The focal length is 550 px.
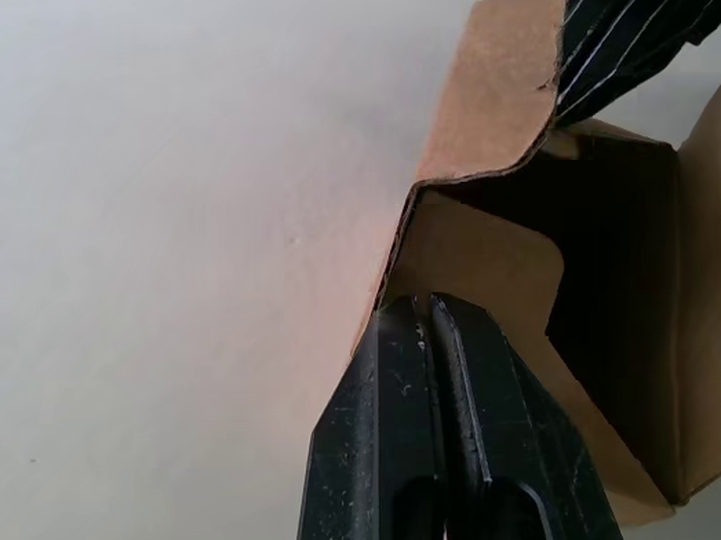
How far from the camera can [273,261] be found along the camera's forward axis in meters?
0.18

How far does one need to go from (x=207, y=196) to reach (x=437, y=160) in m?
0.12

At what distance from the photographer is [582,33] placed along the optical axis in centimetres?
13.0

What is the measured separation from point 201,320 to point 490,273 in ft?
0.29

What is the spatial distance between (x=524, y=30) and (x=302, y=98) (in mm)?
131

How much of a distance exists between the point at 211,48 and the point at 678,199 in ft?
0.59

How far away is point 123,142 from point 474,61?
0.14 meters

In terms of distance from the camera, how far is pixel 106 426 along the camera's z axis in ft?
0.45

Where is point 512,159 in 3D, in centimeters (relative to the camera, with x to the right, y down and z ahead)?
(2.2, -1.6, 7.7)

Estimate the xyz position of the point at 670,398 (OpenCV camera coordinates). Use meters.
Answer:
(0.063, 0.026, 0.108)

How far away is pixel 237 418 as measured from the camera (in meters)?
0.14

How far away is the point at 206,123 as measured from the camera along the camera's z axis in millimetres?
199

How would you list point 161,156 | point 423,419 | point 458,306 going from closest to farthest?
point 423,419, point 458,306, point 161,156

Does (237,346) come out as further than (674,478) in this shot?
Yes

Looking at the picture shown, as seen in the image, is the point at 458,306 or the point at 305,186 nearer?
the point at 458,306

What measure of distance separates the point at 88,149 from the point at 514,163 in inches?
6.21

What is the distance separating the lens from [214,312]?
160 millimetres

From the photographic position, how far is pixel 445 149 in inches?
3.38

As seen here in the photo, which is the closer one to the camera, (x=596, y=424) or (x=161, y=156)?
(x=596, y=424)

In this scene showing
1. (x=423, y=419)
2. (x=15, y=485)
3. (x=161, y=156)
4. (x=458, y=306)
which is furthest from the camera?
(x=161, y=156)

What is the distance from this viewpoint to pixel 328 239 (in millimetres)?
185

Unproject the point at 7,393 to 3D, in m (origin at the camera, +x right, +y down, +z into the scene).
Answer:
(-0.088, 0.031, 0.136)

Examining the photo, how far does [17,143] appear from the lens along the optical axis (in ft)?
0.59
